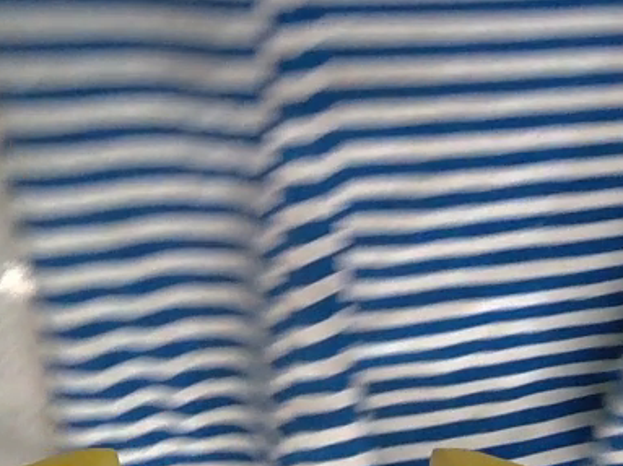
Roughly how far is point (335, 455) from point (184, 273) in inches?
2.80

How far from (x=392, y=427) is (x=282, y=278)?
0.210 feet

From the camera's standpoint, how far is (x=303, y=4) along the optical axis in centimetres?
14.3

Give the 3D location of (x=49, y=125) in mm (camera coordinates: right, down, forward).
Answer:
(-58, -24, 139)

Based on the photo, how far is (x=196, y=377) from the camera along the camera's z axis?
17.2 centimetres

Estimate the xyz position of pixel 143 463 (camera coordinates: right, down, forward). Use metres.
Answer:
(-0.048, 0.066, 0.178)

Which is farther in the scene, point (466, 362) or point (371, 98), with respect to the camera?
point (466, 362)

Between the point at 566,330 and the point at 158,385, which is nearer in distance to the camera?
the point at 158,385

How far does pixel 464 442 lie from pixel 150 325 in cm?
10.8

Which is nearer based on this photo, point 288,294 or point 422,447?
point 288,294

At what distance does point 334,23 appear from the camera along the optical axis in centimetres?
14.7

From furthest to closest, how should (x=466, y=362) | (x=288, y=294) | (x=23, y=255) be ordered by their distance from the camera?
1. (x=466, y=362)
2. (x=288, y=294)
3. (x=23, y=255)

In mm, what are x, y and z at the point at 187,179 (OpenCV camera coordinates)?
(-30, -13, 151)

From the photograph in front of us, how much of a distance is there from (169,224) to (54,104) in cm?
3.8

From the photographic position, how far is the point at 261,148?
153mm

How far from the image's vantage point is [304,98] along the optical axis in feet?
0.496

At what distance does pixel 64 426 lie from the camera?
0.167 meters

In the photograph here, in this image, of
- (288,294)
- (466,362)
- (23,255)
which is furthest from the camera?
(466,362)

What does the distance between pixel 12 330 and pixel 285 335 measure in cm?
7.0

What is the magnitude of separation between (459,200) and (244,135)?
0.197 feet

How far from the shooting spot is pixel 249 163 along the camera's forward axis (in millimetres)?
154

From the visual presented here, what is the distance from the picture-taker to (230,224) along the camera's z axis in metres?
0.158

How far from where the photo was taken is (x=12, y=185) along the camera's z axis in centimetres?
14.1
